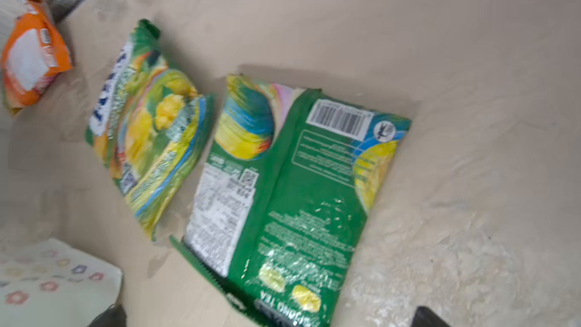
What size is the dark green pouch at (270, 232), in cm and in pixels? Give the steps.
True size ≈ 15.1 cm
Edge pixels: (241, 313), (322, 92)
Size in pixels = √((322 - 241)² + (313 - 92)²) = 235 px
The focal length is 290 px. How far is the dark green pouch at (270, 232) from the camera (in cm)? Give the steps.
Distance = focal length · true size / size in pixels = 290 · 15.1 / 235 = 18.6 cm
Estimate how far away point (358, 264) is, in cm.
18.4
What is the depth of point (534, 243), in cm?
14.3
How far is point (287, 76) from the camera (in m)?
0.223
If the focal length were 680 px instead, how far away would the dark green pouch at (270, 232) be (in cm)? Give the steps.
Distance = focal length · true size / size in pixels = 680 · 15.1 / 235 = 43.7 cm
